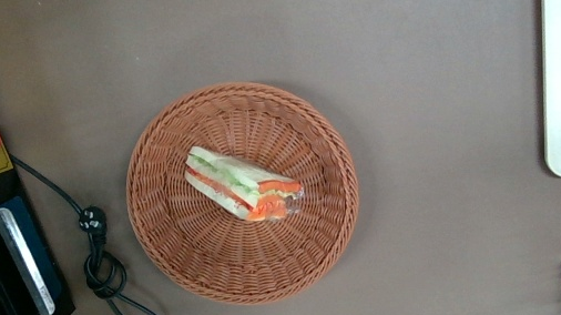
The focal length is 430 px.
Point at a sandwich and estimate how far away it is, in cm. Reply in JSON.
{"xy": [242, 184], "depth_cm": 48.7}
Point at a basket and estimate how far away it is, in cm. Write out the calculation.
Location: (177, 229)
Opposite edges: (126, 194), (358, 194)
Span in the image = 358 - 126 = 232 px
Real span ≈ 29.3 cm
Distance from the camera = focal length × real span / span in the image = 430 × 29.3 / 232 = 54.3 cm
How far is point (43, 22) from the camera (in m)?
0.539
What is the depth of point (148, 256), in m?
0.623
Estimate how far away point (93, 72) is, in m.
0.557
